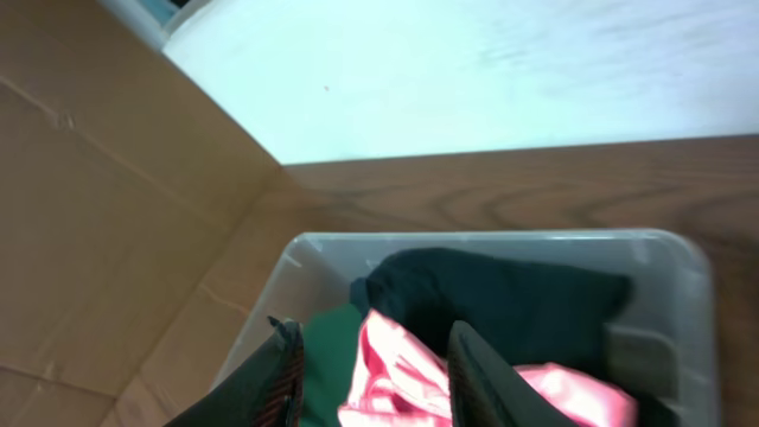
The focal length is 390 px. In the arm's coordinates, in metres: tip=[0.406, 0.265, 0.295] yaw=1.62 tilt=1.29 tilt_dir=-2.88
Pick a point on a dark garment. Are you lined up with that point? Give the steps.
Dark garment: at (498, 295)
Going straight down, the gripper lands: below the picture
Error right in the picture ≈ -0.014 m
Error up in the picture ≈ 0.114 m
Picture right, in the arm's axes = (cos(yaw), sin(yaw)) = (cos(1.62), sin(1.62)) = (-0.049, 0.999)
Picture up, in the arm's axes = (-sin(yaw), cos(yaw)) = (-0.999, -0.049)
Move = error right × picture right + error up × picture up = -0.014 × (-0.049, 0.999) + 0.114 × (-0.999, -0.049) = (-0.113, -0.020) m
New position = tip + move = (0.406, 0.265) + (-0.113, -0.020) = (0.293, 0.245) m
Distance to move = √((-0.113)² + (-0.020)²) = 0.115 m
Lined up (within 0.02 m)? 0.115 ≥ 0.02, so no
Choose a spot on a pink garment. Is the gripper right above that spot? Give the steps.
Pink garment: at (391, 363)
Going straight down, the gripper lands: below the picture
Error right in the picture ≈ -0.087 m
Error up in the picture ≈ 0.069 m
Picture right, in the arm's axes = (cos(yaw), sin(yaw)) = (cos(1.62), sin(1.62)) = (-0.049, 0.999)
Picture up, in the arm's axes = (-sin(yaw), cos(yaw)) = (-0.999, -0.049)
Move = error right × picture right + error up × picture up = -0.087 × (-0.049, 0.999) + 0.069 × (-0.999, -0.049) = (-0.065, -0.090) m
New position = tip + move = (0.406, 0.265) + (-0.065, -0.090) = (0.341, 0.175) m
Distance to move = √((-0.065)² + (-0.090)²) = 0.111 m
Lined up (within 0.02 m)? 0.111 ≥ 0.02, so no
